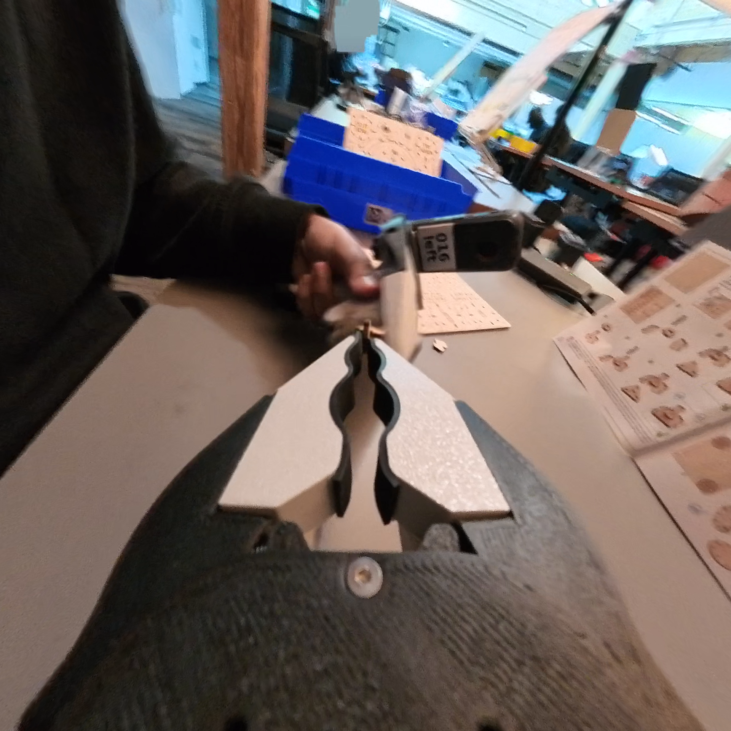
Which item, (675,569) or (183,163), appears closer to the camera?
(675,569)

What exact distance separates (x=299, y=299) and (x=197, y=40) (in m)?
6.15

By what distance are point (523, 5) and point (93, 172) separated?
23.243ft

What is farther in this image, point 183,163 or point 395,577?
point 183,163

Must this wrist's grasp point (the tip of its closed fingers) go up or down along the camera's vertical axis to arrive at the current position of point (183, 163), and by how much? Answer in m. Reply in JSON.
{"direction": "up", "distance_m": 0.174}

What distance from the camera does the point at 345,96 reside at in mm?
1813

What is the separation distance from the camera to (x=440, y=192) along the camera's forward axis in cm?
45.9

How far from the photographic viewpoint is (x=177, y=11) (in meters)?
3.61

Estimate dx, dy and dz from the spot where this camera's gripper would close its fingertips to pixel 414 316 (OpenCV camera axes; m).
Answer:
(0.027, -0.013, 0.021)

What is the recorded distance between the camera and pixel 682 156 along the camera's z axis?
189.56 inches

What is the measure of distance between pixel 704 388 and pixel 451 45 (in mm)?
6747

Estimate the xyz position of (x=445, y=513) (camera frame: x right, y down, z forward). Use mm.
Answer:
(17, 31, 64)

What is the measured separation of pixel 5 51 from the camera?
0.15 metres

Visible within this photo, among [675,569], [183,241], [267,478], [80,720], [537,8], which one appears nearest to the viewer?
[80,720]

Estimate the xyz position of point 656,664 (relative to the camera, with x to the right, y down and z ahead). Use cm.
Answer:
(16.2, 16.7, 17.1)

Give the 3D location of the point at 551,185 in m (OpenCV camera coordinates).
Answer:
(2.200, -2.132, 3.635)

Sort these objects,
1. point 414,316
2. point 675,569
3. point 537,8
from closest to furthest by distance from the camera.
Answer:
point 414,316 → point 675,569 → point 537,8

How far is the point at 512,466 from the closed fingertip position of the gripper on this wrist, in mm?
95

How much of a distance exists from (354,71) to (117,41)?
2.45 meters

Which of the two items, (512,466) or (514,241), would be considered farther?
(514,241)

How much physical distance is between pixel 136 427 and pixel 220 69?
1.96 meters

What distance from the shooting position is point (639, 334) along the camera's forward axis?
0.33 meters

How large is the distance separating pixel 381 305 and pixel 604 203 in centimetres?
271.1

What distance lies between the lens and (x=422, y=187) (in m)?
0.45

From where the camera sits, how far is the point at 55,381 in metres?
0.19

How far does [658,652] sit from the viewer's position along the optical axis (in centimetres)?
17.5

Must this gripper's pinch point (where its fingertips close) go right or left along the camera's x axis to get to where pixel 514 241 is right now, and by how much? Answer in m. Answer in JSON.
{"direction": "right", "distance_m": 0.111}
